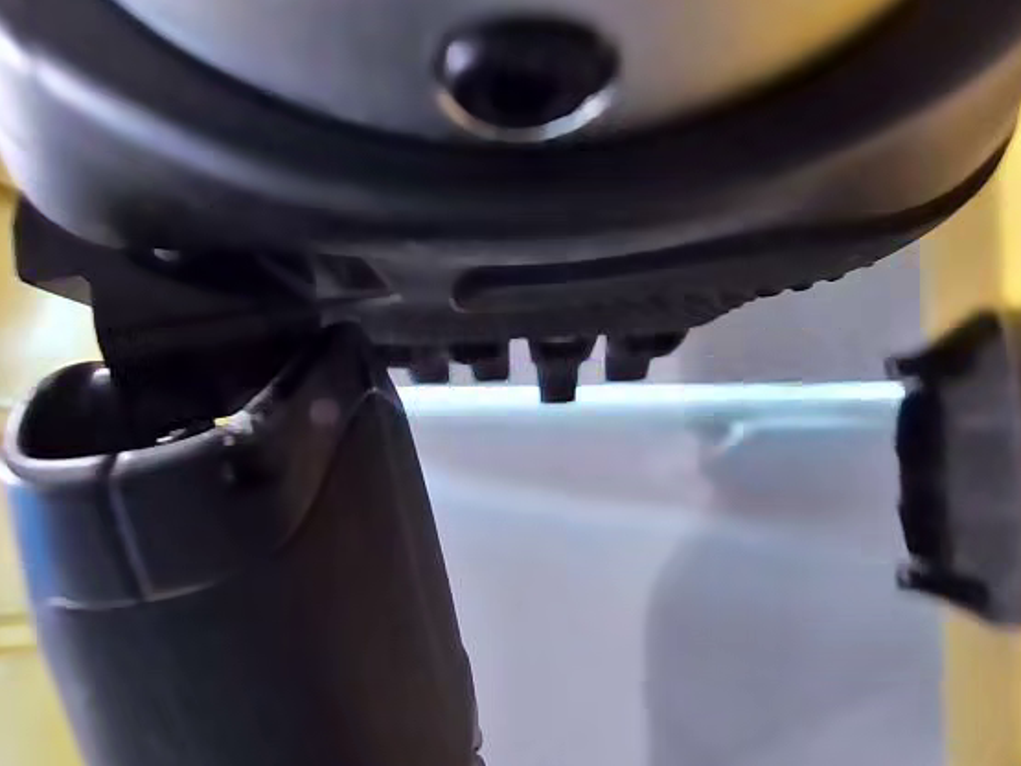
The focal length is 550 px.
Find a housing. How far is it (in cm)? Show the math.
Position in the image: (964, 463)
Opposite edges: (963, 321), (963, 606)
Apparent size = 606 - 321 = 285 px
Physical size ~ 4.7 cm
Distance from the camera = focal length * physical size / apparent size = 550 * 4.7 / 285 = 9.1 cm
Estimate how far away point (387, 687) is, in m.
0.064
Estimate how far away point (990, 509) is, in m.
0.085
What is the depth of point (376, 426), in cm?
6.4
